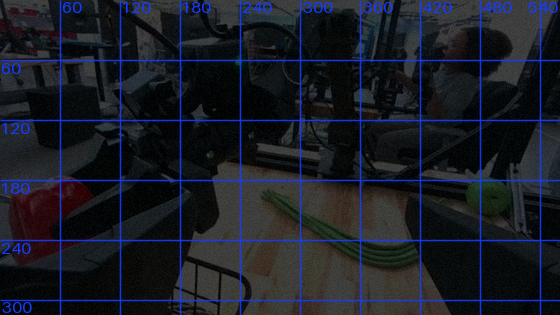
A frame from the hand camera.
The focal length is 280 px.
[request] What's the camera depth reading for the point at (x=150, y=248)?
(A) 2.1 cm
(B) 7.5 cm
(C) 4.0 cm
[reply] B
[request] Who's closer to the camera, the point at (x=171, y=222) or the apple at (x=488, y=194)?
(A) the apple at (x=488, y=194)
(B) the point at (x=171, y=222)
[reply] B
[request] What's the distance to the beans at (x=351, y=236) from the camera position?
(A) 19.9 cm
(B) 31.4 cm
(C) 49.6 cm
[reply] C
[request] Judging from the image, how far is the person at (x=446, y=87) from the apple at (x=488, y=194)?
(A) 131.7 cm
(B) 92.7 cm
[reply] A
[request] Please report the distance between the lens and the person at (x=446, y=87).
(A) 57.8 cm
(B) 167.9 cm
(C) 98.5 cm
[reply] B
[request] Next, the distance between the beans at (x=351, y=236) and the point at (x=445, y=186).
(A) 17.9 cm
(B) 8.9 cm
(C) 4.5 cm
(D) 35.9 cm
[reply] D
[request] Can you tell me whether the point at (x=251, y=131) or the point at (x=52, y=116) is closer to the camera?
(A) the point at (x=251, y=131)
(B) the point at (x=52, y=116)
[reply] A
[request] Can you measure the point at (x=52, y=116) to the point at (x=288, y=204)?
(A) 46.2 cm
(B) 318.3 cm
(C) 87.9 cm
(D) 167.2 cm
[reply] B
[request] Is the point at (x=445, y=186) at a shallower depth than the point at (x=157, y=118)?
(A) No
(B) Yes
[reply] A
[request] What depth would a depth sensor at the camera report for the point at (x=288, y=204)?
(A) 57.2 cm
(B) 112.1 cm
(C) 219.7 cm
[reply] A
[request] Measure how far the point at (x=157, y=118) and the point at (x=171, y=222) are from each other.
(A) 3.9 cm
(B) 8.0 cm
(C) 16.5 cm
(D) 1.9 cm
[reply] C
